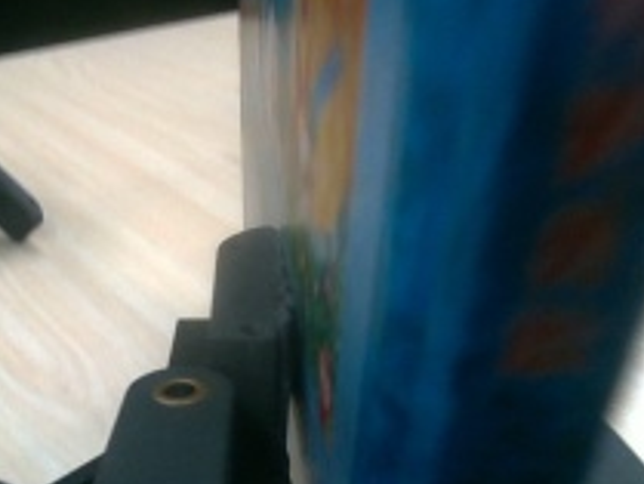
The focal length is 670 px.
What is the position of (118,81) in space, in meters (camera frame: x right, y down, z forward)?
(-0.164, -0.129, 0.525)

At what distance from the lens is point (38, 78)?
51.8 cm

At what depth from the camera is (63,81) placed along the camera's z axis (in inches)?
20.36

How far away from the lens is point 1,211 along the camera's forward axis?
0.32 metres

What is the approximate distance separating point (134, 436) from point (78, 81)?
51.1cm

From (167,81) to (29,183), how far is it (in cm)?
18.8

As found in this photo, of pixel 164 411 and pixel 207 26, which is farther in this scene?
pixel 207 26

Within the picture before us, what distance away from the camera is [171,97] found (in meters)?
0.50

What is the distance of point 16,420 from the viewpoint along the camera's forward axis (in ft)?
0.77

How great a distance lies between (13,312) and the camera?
0.28m

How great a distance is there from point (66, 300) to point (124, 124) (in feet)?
0.65

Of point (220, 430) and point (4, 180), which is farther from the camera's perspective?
point (4, 180)

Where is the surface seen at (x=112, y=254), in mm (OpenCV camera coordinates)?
(-105, 6, 325)

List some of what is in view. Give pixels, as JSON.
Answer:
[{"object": "box", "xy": [494, 177]}]

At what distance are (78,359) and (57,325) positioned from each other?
0.083ft

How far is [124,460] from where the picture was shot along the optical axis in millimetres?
60

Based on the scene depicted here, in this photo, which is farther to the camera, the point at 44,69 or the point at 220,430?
the point at 44,69

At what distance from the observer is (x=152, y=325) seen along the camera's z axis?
284 millimetres
